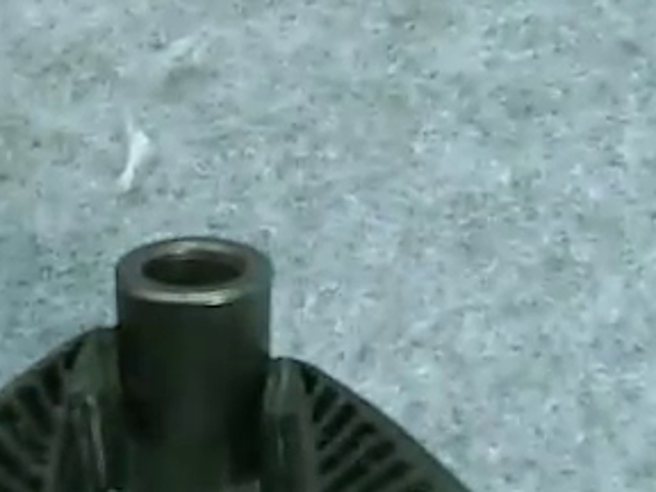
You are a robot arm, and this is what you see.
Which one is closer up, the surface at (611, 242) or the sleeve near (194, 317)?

The sleeve near (194, 317)

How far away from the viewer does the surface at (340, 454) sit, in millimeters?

~109 mm

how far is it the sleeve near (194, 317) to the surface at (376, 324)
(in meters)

~0.062 m

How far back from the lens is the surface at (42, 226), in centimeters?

~17.2 cm

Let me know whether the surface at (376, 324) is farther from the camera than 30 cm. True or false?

False

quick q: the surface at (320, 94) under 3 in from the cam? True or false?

False

